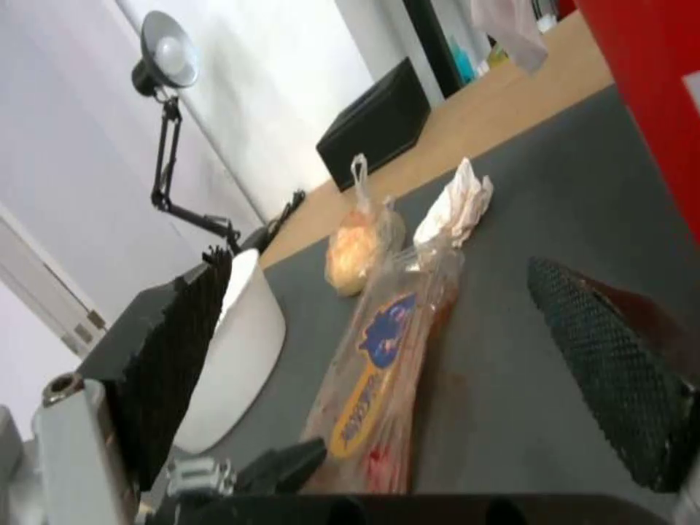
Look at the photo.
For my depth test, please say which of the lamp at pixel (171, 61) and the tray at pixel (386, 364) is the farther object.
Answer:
the lamp
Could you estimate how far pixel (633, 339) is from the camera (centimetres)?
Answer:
~7.9 cm
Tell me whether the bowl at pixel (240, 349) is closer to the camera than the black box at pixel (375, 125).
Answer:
yes
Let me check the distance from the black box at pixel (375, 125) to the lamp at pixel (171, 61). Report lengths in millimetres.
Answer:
~463 mm
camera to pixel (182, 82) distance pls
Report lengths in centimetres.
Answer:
~78.7 cm
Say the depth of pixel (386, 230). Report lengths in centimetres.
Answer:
~41.4 cm
